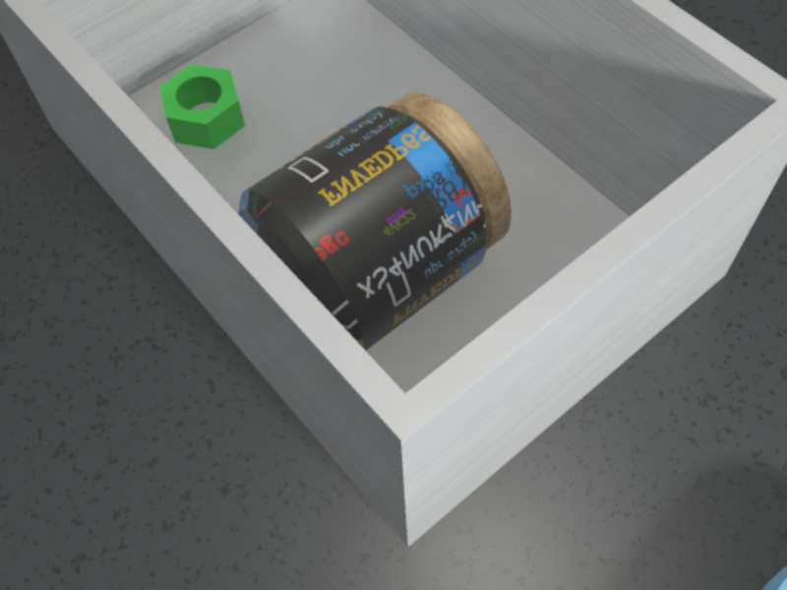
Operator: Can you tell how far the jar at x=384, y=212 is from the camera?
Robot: Looks like 35.3cm.
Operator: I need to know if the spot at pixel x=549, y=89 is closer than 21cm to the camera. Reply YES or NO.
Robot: NO.
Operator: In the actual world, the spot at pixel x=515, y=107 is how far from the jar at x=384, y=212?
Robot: Somewhere around 15.0cm.
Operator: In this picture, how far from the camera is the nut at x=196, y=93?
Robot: Maybe 48.5cm.
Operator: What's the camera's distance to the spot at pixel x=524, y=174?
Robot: Approximately 46.1cm.
